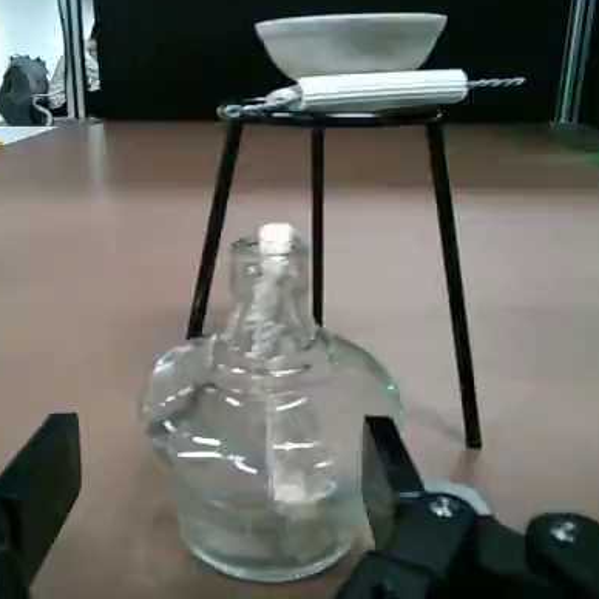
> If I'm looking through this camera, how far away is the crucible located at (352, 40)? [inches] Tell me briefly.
The depth of the crucible located at (352, 40) is 7.5 in.
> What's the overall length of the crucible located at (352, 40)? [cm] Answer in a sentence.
The estimated length of the crucible located at (352, 40) is 5.8 cm.
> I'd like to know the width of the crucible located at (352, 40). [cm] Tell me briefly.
The crucible located at (352, 40) is approximately 1.8 cm in width.
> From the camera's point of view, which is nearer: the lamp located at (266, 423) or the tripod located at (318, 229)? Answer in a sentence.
From the camera's viewpoint, the closer of the lamp located at (266, 423) and the tripod located at (318, 229) is the lamp.
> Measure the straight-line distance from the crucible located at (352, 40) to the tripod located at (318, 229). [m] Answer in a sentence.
From the crucible located at (352, 40) to the tripod located at (318, 229) it is 0.121 m.
